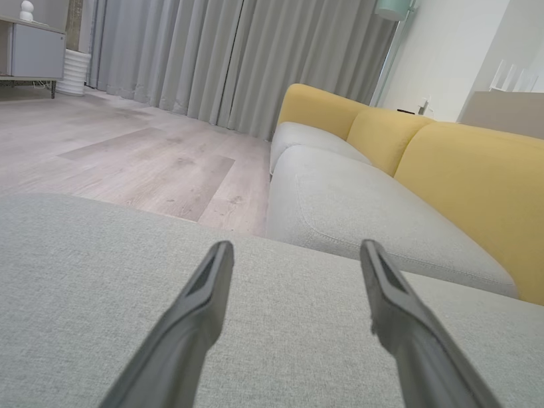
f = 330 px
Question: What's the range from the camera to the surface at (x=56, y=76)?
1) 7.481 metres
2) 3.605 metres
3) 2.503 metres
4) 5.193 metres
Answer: 3

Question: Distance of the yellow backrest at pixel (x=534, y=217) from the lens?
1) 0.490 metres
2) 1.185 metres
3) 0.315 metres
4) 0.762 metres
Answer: 4

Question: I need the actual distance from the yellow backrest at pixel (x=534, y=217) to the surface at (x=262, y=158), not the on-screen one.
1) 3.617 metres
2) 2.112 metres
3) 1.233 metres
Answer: 2

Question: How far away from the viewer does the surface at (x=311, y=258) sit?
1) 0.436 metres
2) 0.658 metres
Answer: 1

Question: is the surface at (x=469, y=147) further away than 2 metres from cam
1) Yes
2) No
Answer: 2

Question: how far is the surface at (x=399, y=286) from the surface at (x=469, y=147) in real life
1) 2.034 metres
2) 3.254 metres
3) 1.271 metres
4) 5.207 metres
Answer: 3

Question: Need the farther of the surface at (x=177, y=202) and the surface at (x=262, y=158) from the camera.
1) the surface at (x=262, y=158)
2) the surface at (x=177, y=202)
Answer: 1

